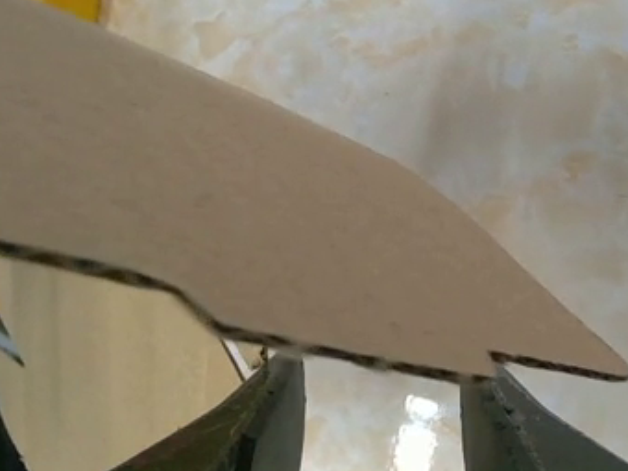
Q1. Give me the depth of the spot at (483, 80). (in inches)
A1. Somewhere near 14.0 inches.

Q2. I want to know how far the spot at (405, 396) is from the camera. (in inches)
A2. 14.9 inches.

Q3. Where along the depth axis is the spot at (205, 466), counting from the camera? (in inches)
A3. Somewhere near 3.4 inches.

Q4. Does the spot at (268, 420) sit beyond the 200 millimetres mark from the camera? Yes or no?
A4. no

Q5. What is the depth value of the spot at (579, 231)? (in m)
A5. It's about 0.322 metres away.

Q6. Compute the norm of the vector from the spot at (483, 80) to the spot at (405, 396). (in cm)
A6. Straight line: 16.8 centimetres.

